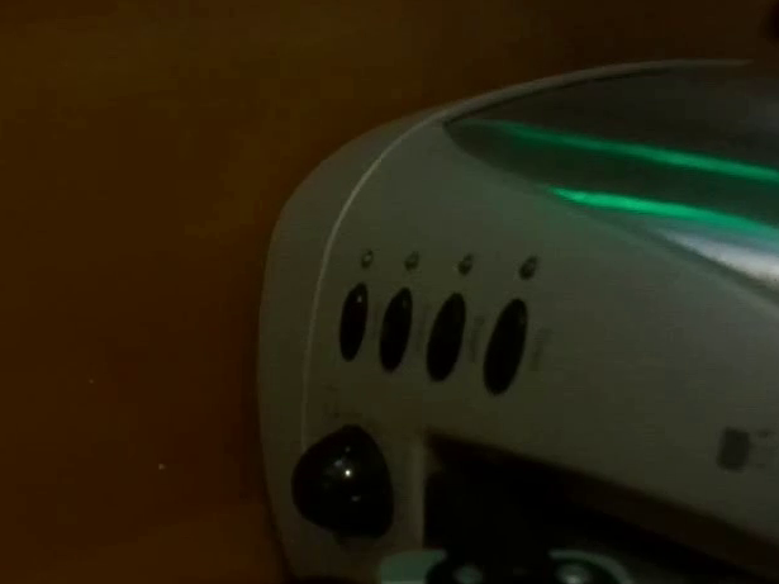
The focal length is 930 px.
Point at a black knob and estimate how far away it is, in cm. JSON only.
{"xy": [346, 484], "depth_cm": 20.2}
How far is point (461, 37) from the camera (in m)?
0.273
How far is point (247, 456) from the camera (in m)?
0.272
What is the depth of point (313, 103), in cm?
25.5
